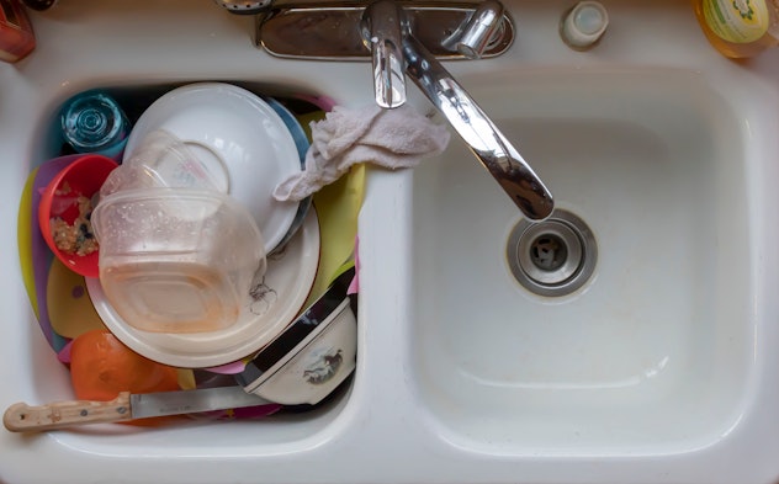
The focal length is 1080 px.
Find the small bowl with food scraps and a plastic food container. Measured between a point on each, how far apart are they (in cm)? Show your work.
Small bowl with food scraps: at (74, 212), depth ≈ 111.5 cm
Plastic food container: at (176, 258), depth ≈ 103.7 cm
Gap in the image plane ≈ 12.9 cm
Depth gap = 111.5 - 103.7 = 7.8 cm
Total distance = √(gap in the image plane² + depth gap²) = √(12.9² + 7.8²) = 15.1 cm
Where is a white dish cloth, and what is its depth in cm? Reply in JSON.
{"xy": [362, 145], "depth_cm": 109.2}
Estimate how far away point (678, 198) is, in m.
1.221
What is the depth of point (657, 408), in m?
1.168
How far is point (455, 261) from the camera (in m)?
1.237
